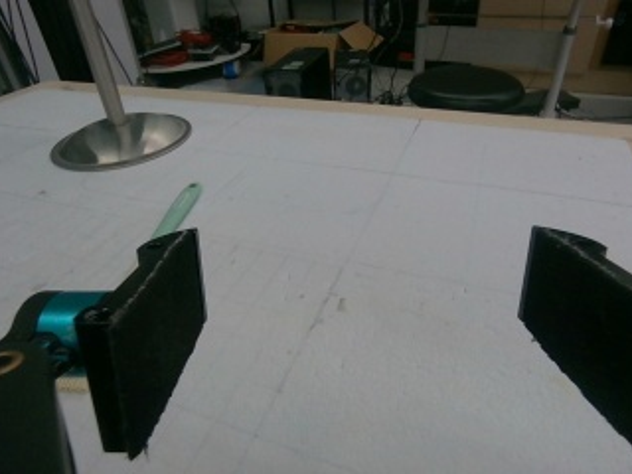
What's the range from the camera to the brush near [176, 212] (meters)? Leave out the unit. 0.345
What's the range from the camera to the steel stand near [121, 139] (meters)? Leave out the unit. 0.452
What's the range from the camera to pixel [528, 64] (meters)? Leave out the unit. 1.781
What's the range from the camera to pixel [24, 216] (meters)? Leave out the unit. 0.356
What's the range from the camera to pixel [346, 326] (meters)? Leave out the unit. 0.235
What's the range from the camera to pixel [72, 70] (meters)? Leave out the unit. 1.399
